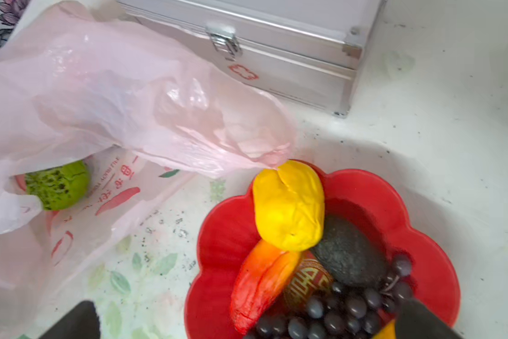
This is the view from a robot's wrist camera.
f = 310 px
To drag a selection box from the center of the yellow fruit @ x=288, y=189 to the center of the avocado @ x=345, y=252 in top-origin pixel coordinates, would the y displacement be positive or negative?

positive

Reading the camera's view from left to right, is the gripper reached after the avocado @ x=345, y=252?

no

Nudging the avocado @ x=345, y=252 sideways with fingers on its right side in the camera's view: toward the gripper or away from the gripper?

toward the gripper

